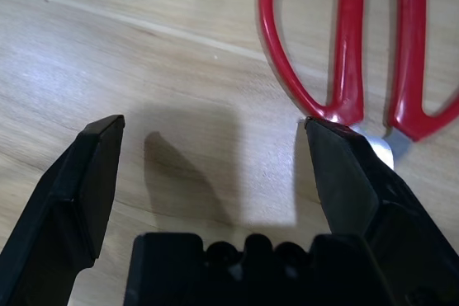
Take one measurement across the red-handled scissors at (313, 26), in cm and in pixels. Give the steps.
True size ≈ 3.9 cm
Endpoints: (261, 25), (361, 28)
Size in the image = √((361 − 261)² + (28 − 25)²) = 100 px
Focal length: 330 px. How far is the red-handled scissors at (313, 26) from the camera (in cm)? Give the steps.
Depth = focal length × true size / size in the image = 330 × 3.9 / 100 = 12.9 cm
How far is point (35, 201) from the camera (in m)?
0.077
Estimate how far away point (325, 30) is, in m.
0.133
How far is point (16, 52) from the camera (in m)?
0.151
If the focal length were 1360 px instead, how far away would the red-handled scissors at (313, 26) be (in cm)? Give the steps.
Depth = focal length × true size / size in the image = 1360 × 3.9 / 100 = 53.0 cm
